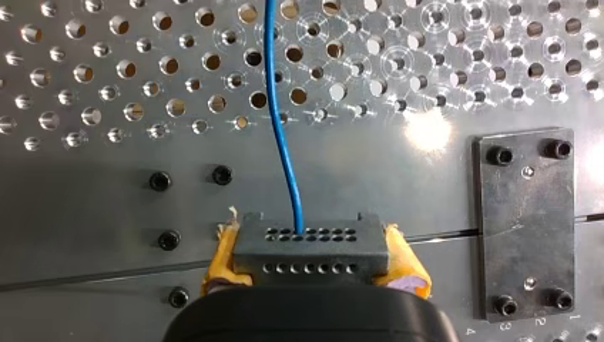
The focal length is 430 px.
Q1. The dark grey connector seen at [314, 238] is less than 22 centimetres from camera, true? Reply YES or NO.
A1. YES

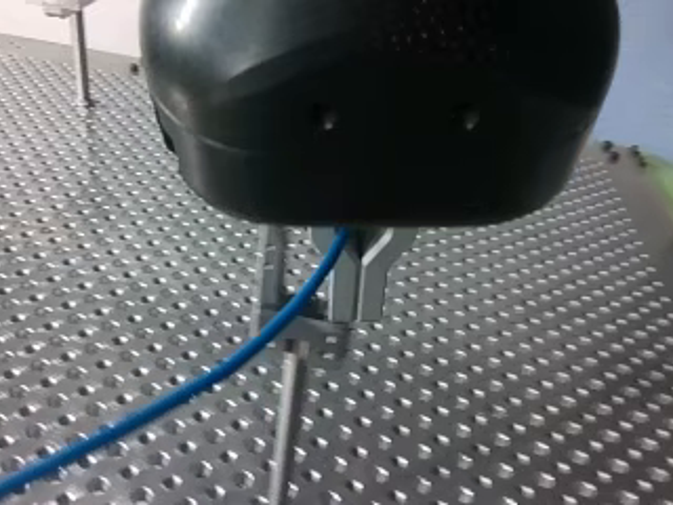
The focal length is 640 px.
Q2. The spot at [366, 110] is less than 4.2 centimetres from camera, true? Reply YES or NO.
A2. NO

